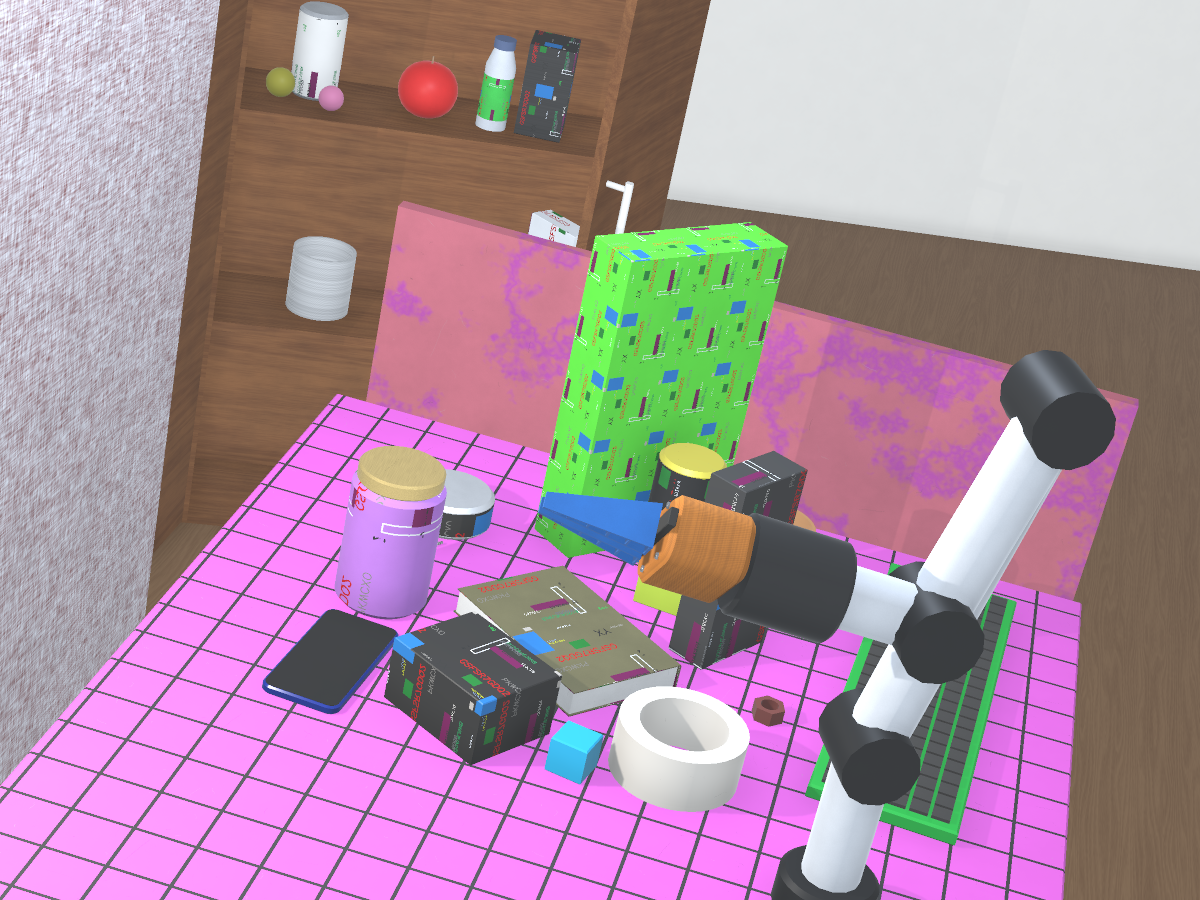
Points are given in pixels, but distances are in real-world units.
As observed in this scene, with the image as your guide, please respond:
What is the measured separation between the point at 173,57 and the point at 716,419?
63.1cm

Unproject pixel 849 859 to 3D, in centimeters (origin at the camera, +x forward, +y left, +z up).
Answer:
(169.6, -18.9, -31.0)

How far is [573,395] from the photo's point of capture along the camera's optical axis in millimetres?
2117

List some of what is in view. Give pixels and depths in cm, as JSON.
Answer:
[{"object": "phone", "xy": [330, 661], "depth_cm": 190.5}, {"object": "block", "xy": [573, 752], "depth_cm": 182.0}]

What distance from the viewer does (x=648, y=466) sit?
2165 mm

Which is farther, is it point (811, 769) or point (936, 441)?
point (936, 441)

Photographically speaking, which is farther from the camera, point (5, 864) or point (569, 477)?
point (569, 477)

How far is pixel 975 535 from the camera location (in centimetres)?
155.0

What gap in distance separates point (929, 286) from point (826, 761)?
2933 millimetres

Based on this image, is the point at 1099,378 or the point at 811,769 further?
the point at 1099,378

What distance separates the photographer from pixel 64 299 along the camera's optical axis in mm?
2051

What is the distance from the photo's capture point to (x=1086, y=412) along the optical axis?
1529 mm

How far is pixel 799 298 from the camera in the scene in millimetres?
4525

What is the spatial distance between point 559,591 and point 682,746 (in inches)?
8.59

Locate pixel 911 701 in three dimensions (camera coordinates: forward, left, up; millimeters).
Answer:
(1634, -227, -184)

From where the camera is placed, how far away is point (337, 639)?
1.937m

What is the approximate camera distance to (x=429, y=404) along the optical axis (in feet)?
8.374

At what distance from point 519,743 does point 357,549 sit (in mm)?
240
